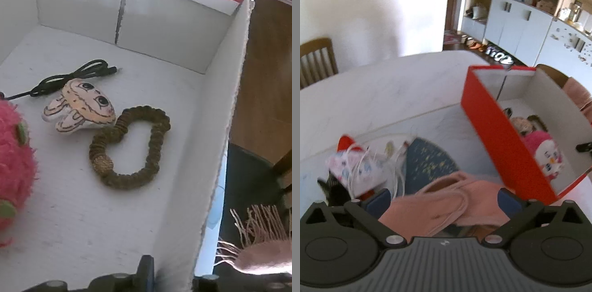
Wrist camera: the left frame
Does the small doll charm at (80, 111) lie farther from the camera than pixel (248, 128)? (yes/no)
No.
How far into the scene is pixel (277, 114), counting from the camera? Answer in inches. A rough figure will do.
Roughly 54 in from the viewpoint.
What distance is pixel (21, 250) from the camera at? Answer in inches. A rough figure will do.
Depth: 8 in.
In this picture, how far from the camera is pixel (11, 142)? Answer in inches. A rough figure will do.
It's 6 in away.
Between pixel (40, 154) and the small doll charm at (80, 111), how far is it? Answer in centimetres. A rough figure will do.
Roughly 5 cm in a straight line.
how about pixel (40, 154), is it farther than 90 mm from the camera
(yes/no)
Yes.
